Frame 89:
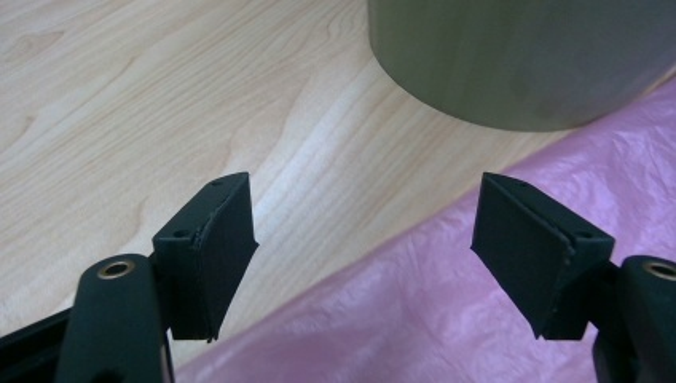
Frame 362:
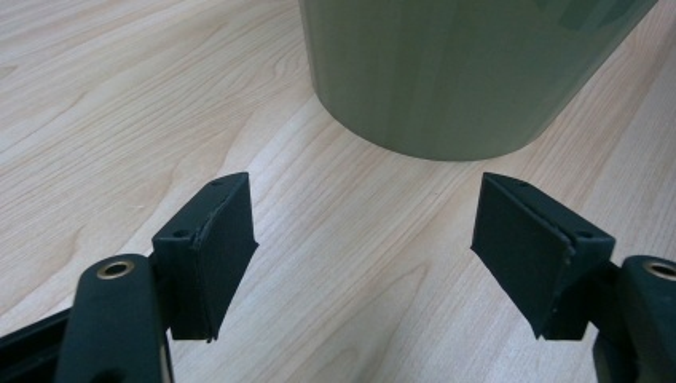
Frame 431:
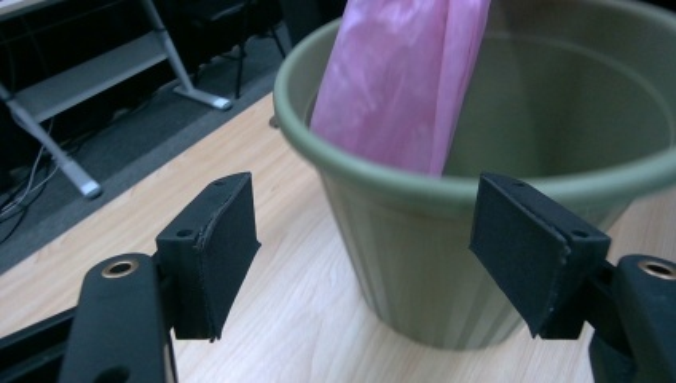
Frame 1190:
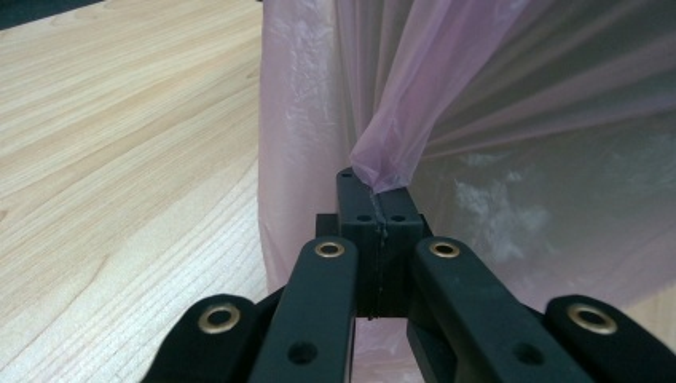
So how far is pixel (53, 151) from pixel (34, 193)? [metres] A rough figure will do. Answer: 0.03 m
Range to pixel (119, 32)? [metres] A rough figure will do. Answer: 0.29 m
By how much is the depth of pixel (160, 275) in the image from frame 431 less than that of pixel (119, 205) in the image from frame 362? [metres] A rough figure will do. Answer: 0.10 m
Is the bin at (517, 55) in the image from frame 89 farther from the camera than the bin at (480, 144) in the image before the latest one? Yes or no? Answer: no
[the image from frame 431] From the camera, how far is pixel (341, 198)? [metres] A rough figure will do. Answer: 0.18 m
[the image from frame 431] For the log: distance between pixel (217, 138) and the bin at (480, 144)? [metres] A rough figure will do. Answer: 0.38 m
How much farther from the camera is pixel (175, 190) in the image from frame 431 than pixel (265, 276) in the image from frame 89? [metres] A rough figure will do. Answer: 0.31 m
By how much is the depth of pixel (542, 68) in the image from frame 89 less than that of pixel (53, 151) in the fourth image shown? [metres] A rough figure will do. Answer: 0.07 m
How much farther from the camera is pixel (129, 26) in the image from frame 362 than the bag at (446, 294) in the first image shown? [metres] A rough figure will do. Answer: 0.13 m
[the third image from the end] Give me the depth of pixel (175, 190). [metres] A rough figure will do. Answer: 0.18 m
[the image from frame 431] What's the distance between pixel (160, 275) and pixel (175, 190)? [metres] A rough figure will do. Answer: 0.42 m
